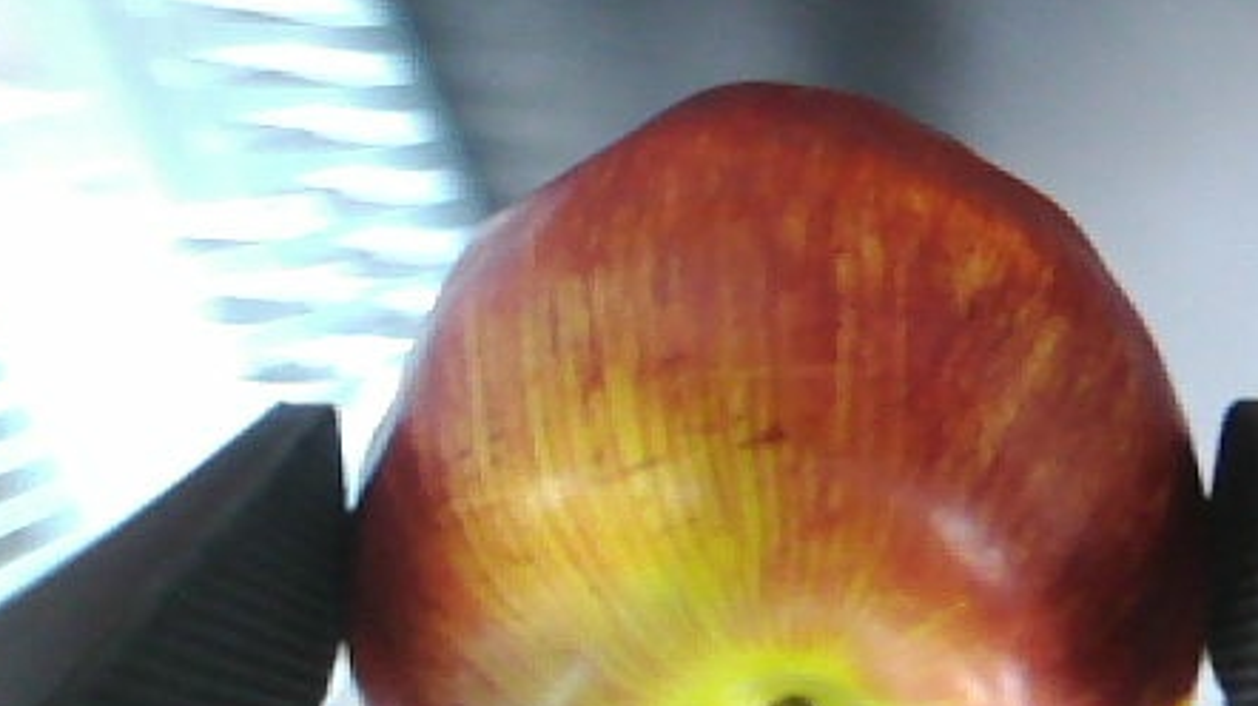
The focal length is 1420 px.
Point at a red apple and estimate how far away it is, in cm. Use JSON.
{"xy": [778, 556], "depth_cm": 9.1}
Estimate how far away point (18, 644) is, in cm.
8.5
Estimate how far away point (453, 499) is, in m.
0.103
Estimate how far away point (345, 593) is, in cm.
11.8
